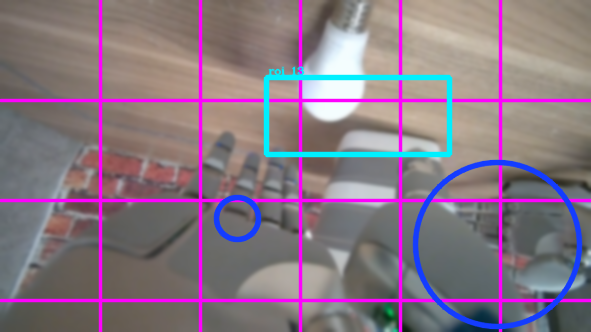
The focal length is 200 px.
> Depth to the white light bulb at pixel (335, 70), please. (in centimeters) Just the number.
15.8
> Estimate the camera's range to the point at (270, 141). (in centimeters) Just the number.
40.7
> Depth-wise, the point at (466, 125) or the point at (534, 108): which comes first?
point at (534, 108)
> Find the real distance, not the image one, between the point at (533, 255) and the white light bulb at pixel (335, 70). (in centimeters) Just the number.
42.4
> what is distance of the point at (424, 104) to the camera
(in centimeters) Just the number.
23.7
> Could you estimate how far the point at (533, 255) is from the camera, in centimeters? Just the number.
32.2
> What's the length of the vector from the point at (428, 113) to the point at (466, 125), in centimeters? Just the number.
5.3
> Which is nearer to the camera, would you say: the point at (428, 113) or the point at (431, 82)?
point at (431, 82)
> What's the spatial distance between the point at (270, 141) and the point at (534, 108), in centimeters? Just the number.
35.9
